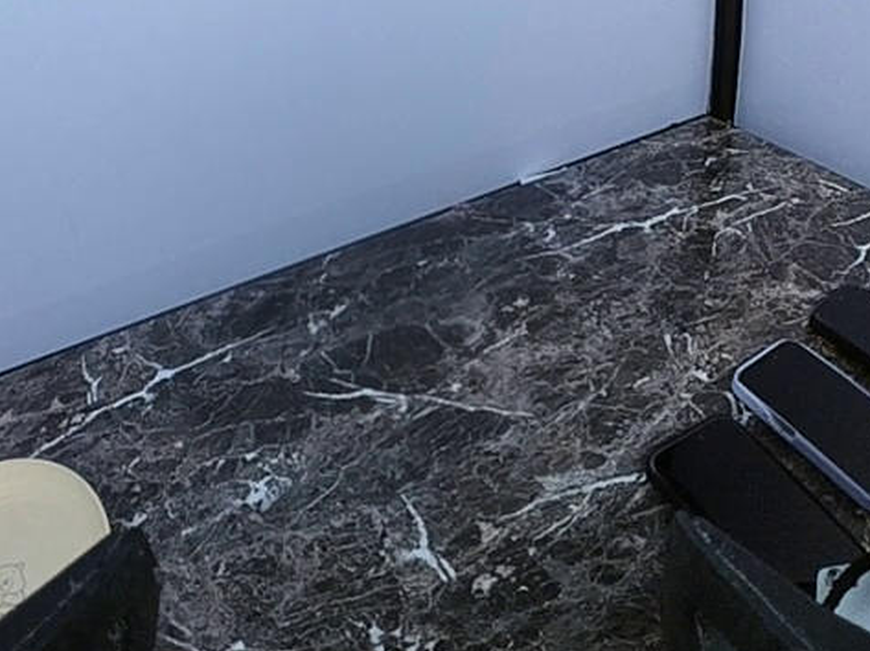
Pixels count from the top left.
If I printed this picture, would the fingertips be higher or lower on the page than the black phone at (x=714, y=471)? lower
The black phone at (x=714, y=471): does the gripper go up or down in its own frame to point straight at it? down
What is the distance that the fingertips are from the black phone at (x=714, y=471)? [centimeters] 32.5 cm
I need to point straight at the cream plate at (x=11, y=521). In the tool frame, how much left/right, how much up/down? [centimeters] 28.2 cm to the left, 25.2 cm down
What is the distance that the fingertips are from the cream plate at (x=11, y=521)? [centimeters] 42.1 cm
